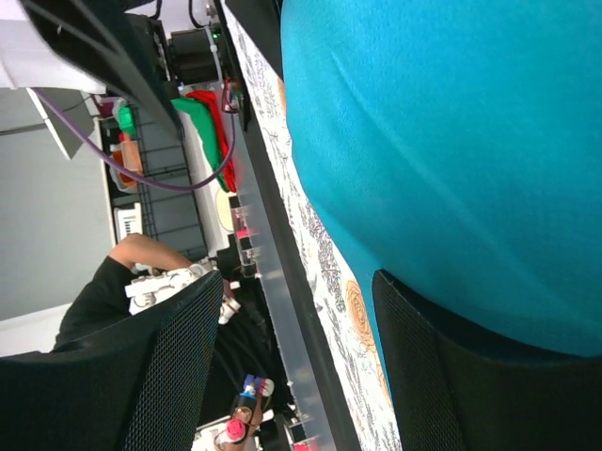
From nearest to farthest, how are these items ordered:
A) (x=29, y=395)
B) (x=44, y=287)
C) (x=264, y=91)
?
(x=29, y=395) < (x=264, y=91) < (x=44, y=287)

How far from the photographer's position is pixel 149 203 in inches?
102.07

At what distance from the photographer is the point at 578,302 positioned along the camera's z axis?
69mm

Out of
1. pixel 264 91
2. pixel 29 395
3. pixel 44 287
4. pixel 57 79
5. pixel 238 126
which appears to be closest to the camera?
pixel 29 395

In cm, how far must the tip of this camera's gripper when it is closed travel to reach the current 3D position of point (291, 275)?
25.3

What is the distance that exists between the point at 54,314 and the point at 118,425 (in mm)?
3125

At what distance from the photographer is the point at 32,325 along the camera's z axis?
2567 millimetres

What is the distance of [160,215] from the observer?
2591 millimetres

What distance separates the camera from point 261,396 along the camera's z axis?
0.861 meters

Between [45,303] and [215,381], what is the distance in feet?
7.554

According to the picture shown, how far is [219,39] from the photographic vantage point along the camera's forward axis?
43.0 cm

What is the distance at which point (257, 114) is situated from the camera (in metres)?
0.359

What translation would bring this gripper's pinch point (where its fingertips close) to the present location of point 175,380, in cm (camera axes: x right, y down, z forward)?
(-3.1, 1.9, -5.6)

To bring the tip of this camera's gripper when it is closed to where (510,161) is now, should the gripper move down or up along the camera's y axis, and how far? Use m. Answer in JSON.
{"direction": "up", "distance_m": 0.033}

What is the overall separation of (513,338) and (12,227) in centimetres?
341.0

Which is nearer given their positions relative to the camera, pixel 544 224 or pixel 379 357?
pixel 544 224

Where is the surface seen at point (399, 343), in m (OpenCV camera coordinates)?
(0.029, 0.034, 0.110)

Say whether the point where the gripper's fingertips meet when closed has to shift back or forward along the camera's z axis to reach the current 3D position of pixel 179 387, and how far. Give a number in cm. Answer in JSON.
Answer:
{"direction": "back", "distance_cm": 5.3}

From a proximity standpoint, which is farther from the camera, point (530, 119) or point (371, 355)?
point (371, 355)

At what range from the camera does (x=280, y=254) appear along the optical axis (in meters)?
0.431

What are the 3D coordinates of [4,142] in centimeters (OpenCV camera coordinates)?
(-226.7, -66.7, 278.7)

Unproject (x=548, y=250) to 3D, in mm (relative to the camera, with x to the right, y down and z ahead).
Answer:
(48, 4, 71)

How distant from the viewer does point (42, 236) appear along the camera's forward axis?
2727 millimetres

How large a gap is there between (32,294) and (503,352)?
3287 mm

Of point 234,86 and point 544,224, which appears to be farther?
point 234,86

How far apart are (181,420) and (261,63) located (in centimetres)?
26.5

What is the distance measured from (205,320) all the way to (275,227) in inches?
12.31
